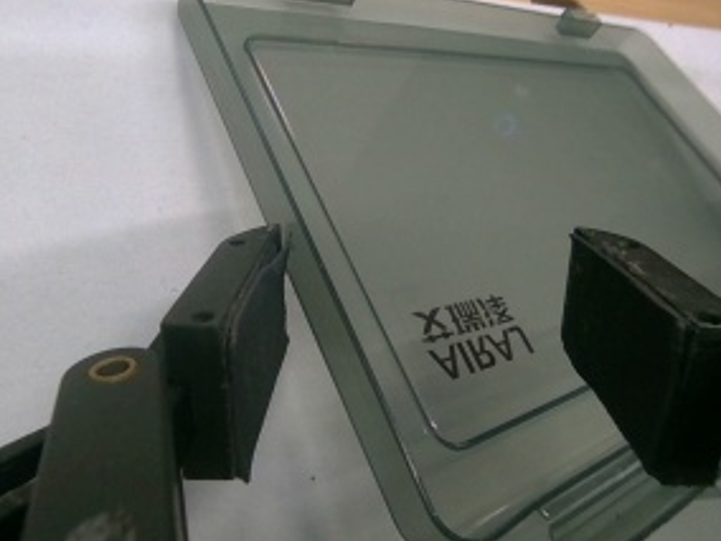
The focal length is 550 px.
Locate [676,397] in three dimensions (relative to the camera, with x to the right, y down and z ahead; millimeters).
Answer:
(37, 15, 63)

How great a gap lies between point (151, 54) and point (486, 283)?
9.7cm

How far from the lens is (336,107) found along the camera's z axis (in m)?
0.144

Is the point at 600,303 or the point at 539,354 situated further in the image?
the point at 539,354

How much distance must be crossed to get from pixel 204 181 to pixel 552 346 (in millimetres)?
93

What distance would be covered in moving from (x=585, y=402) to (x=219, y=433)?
10.0 cm

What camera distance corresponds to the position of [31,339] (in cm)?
9.4

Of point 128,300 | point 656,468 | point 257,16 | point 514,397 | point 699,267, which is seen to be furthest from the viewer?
point 699,267

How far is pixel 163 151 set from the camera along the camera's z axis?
11.9 cm

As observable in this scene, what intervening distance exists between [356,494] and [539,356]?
5.7cm

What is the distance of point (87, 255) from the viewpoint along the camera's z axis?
0.103 metres

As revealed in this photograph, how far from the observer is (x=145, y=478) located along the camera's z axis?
0.148ft

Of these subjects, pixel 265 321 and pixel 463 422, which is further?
pixel 463 422

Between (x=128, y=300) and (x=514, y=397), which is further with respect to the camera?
(x=514, y=397)

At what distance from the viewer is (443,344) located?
12.1 centimetres

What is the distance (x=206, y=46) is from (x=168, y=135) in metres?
0.025

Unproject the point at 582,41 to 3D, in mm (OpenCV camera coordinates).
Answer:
(92, -95, 225)

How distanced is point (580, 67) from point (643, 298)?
0.580 feet

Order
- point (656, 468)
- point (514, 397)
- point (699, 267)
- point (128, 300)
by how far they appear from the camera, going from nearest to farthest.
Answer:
point (656, 468), point (128, 300), point (514, 397), point (699, 267)

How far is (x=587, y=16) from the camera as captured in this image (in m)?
0.216

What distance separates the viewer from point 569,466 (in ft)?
0.426

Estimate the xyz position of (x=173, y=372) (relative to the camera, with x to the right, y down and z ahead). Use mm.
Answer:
(-21, 12, 64)

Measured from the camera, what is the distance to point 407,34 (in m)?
0.173
